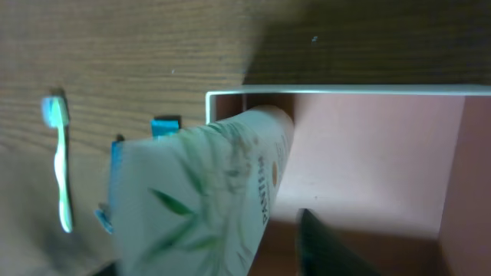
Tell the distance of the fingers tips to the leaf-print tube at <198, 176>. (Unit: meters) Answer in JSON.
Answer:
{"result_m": 0.042}
